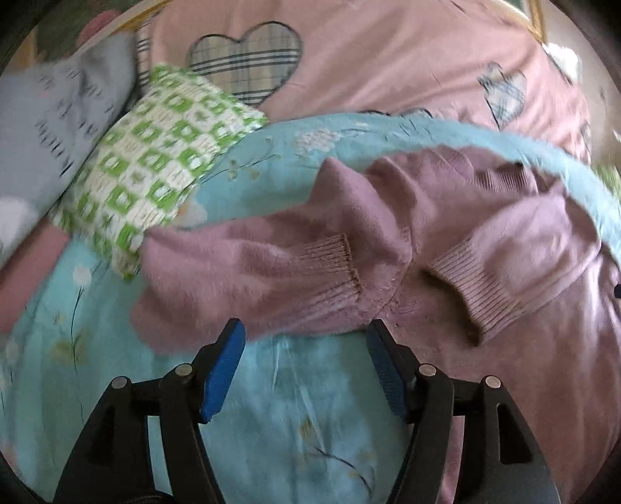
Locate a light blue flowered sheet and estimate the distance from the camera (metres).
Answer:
(280, 411), 0.125 metres

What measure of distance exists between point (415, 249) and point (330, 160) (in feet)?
0.371

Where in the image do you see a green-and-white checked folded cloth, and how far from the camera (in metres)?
[155,163], 0.269 metres

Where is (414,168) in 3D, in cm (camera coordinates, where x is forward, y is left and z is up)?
(25.8, -13.4, 11.4)

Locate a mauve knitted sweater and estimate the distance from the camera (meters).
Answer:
(388, 248), 0.175 meters

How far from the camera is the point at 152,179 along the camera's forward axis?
26.4 centimetres

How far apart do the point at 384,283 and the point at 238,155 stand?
29.3 centimetres

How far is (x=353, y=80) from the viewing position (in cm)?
33.6

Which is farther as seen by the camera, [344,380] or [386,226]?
[386,226]

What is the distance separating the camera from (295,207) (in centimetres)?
23.9

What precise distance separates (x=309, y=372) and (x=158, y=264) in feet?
0.451

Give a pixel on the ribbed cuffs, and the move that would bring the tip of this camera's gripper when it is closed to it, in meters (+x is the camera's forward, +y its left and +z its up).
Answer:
(334, 268), offset (0.041, -0.021, 0.029)

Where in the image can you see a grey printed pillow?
(51, 128)

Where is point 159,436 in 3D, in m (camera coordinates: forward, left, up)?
(0.105, 0.099, -0.119)

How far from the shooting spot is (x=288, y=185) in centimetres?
28.8

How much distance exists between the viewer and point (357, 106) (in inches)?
14.82

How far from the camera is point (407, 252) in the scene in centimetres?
17.5

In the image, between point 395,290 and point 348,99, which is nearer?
point 395,290

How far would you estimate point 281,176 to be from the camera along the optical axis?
29.7 centimetres

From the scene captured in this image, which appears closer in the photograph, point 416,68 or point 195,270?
point 195,270

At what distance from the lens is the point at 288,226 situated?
22.1 centimetres

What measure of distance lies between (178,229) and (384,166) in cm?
25.9
